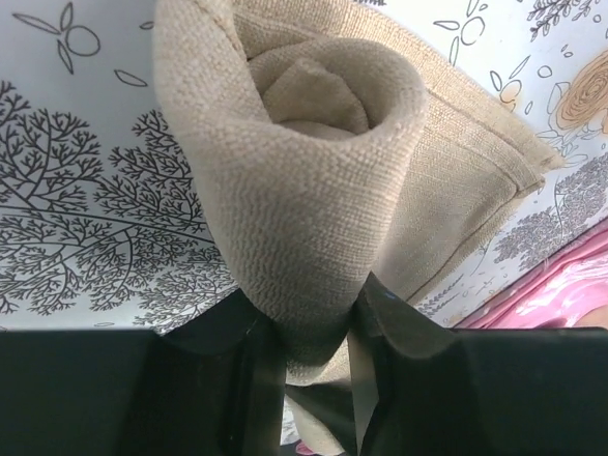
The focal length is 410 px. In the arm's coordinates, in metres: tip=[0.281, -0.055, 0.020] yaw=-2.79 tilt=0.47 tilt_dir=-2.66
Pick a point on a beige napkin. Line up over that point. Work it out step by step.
Beige napkin: pixel (348, 158)
Where the gripper would land: (308, 245)
Gap right in the picture ≈ -0.009 m (measured parallel to the ground, though from here the point appears right of the landing spot)
Gap up in the picture ≈ 0.076 m
Picture right, in the arm's axes = (cos(yaw), sin(yaw)) = (cos(-2.79), sin(-2.79)) = (-0.939, -0.344)
Picture up, in the arm's axes = (-sin(yaw), cos(yaw)) = (0.344, -0.939)
Move = gap right × picture right + gap up × picture up = -0.009 × (-0.939, -0.344) + 0.076 × (0.344, -0.939) = (0.035, -0.068) m
Goal = tip + move = (0.281, -0.055) + (0.035, -0.068) = (0.316, -0.123) m
Distance to move = √(0.035² + (-0.068)²) = 0.076 m
Lined up already (within 0.02 m)? 0.076 ≥ 0.02, so no
